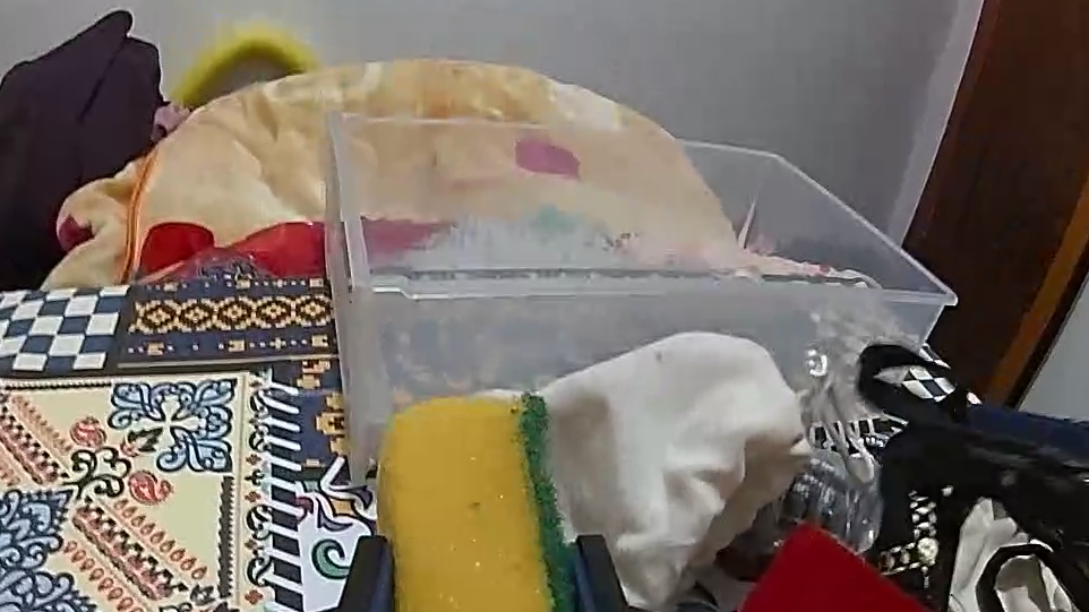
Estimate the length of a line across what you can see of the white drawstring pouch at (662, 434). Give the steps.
Actual size: about 5.9 cm
Edge pixels: (601, 362), (744, 531)
Size in the image = sqrt((744 - 601)^2 + (531 - 362)^2) = 221 px
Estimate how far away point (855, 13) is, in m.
1.650
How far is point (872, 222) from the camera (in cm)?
218.2
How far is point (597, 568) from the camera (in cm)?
10.4
